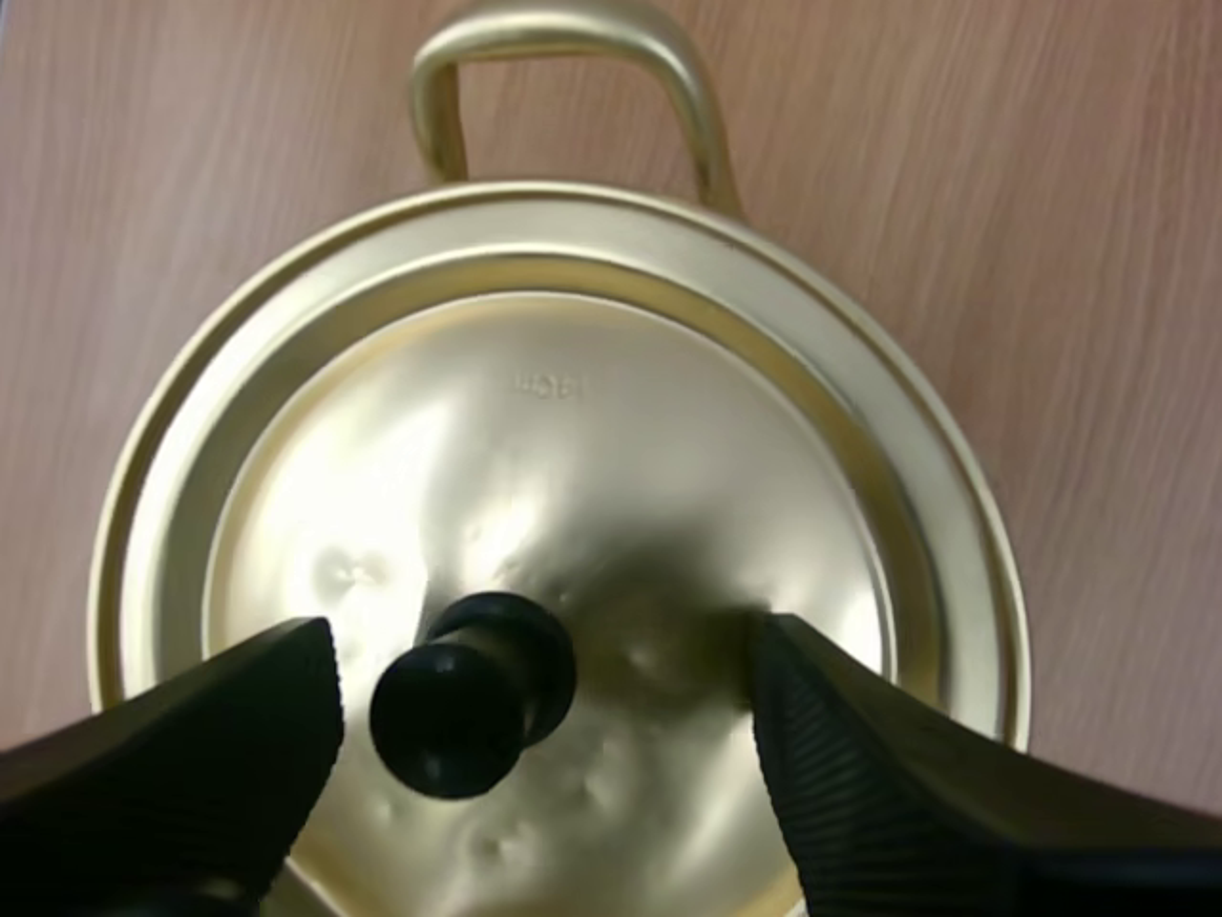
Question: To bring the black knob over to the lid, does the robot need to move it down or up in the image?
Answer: Up

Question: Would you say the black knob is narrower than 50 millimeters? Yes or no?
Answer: Yes

